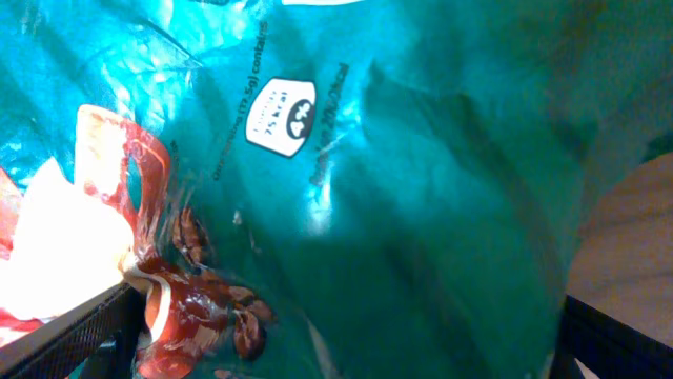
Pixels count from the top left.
range to pixel <639, 175>:
9.4 cm
camera-nearest of pixel <566, 351> and pixel <598, 282>:
pixel <566, 351>
pixel <628, 252> ↔ pixel <621, 181> distance:
2.0 cm
pixel <651, 206> depth value:
9.4 cm
pixel <598, 282> ↔ pixel <651, 206> distance:
2.5 cm
